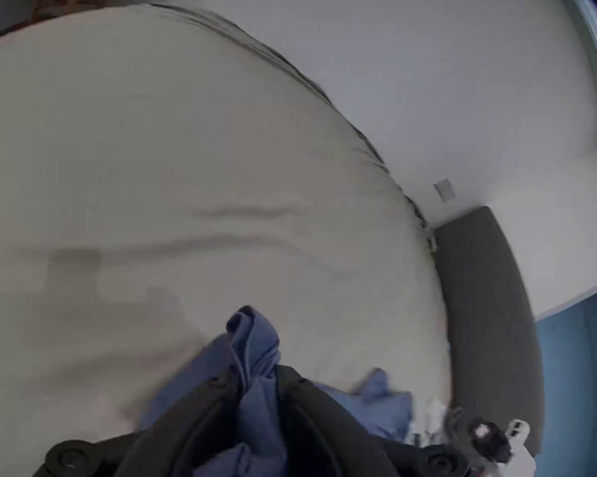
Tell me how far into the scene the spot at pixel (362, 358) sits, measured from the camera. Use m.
Around 0.411 metres.
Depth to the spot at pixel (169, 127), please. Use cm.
Looks like 31.0 centimetres.
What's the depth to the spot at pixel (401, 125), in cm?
It's 115.7 centimetres away.
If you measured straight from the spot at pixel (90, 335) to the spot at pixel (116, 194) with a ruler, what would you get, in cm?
Close to 15.6 centimetres.
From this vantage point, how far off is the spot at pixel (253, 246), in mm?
Around 328 millimetres.
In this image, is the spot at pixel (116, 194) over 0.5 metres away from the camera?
No.
